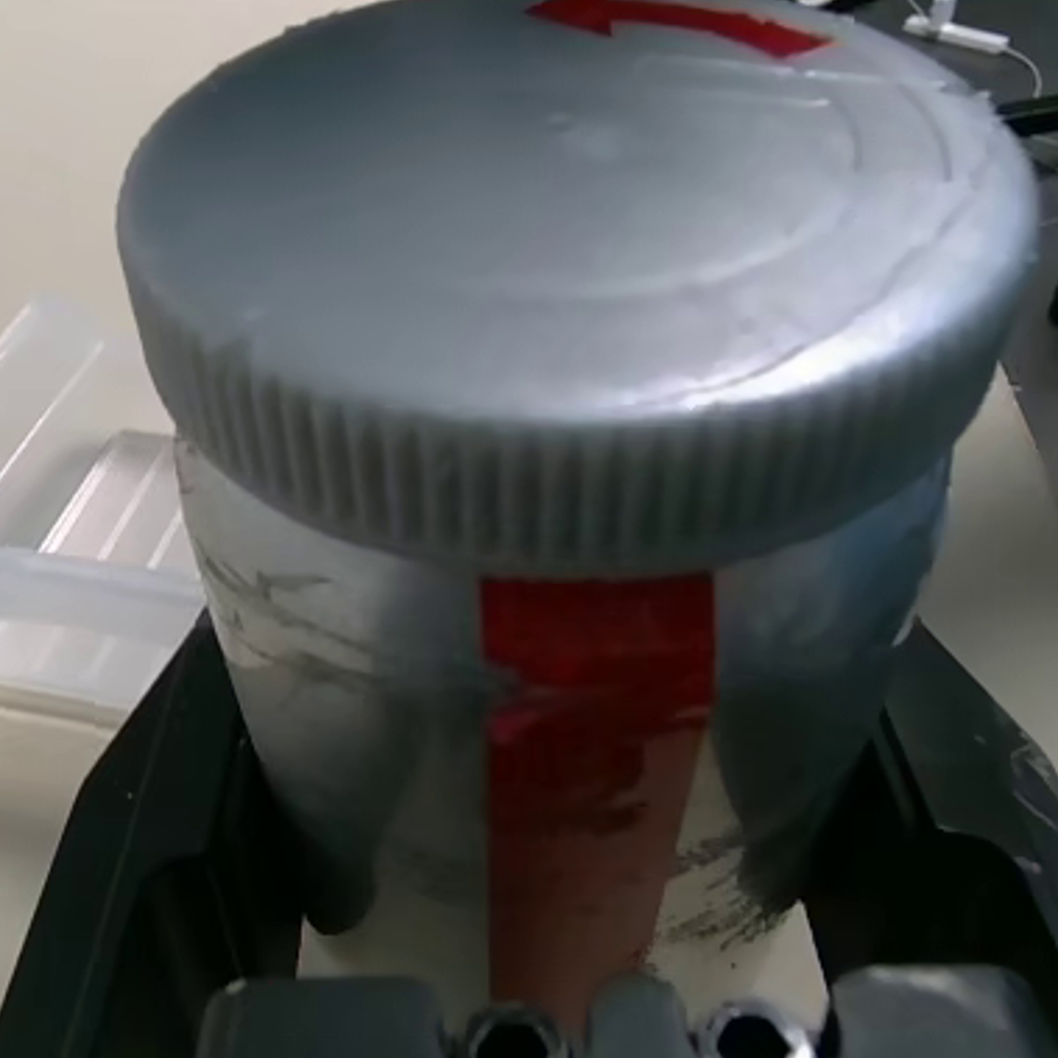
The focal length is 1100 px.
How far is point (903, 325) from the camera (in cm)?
5.6
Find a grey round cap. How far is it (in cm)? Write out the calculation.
Location: (523, 274)
Edges: (131, 287), (1026, 265)
Size in pixels = sqrt((1026 - 131)**2 + (287 - 265)**2) = 895 px
Real size ~ 4.9 cm
Depth = focal length * real size / size in pixels = 1100 * 4.9 / 895 = 6.0 cm
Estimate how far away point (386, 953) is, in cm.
8.9
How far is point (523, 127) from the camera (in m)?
0.068
